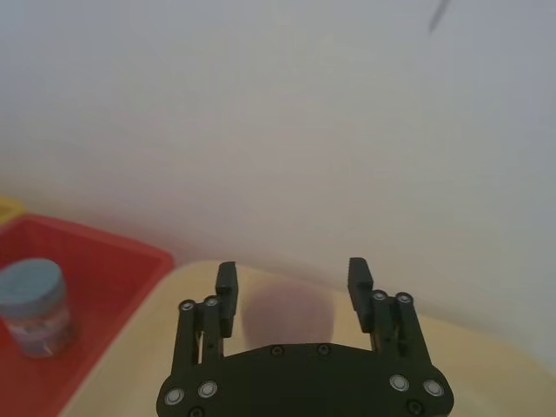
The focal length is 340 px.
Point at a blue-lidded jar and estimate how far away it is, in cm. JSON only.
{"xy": [33, 306], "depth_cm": 26.2}
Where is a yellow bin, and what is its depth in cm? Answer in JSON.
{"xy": [12, 208], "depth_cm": 35.4}
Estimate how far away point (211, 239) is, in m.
0.381
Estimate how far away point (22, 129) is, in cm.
37.4
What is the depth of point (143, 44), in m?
0.287
